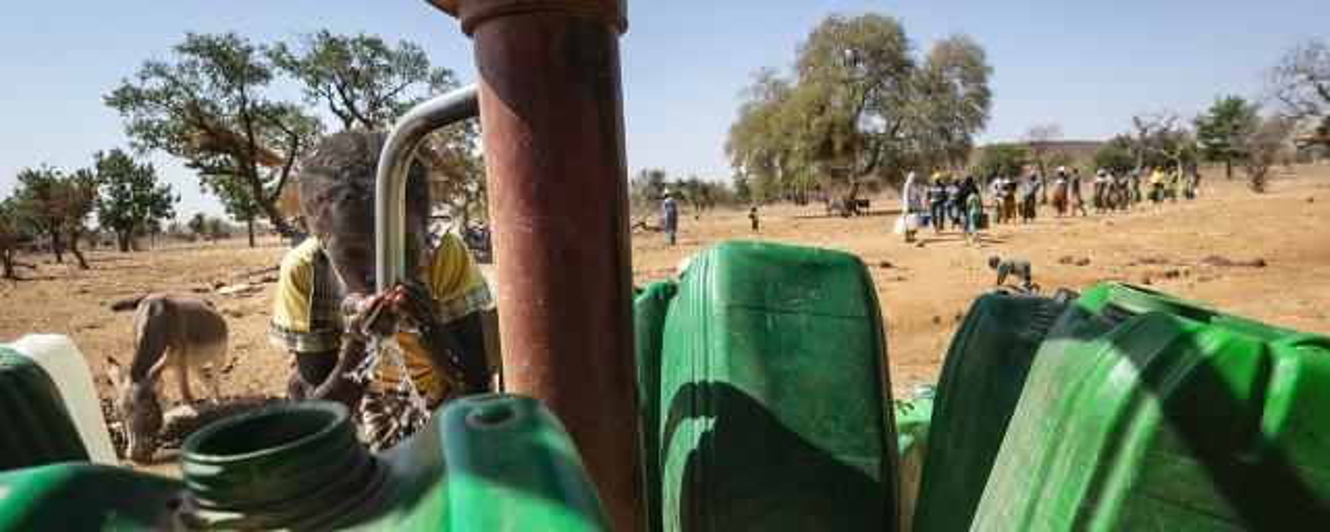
Which one is closer up, the metal pump pipe seen at (397,175) or the yellow and green shirt?
Answer:
The metal pump pipe
Checking: how far is pixel (612,281) from my camera right now? (in millimeters)
Answer:
1048 mm
Please report the distance between the lens and pixel (1231,454). (in millimeters)
Answer:
945 mm
What's the distance from my viewpoint to pixel (742,431)? (in millimeters)
Answer:
1240 mm
What's the depth to pixel (612,337)? (in millimeters)
Answer:
1057 mm
